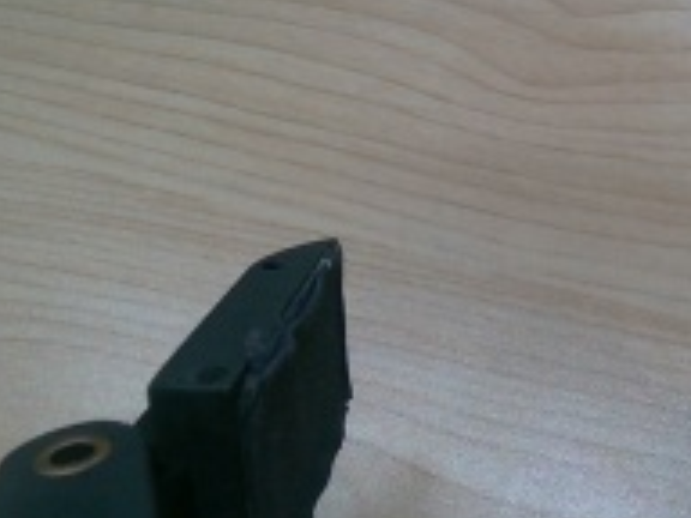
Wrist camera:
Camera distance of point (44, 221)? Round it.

17 centimetres

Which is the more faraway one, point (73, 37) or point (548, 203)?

point (73, 37)

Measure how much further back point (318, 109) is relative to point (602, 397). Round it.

5 centimetres

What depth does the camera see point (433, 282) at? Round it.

14 centimetres

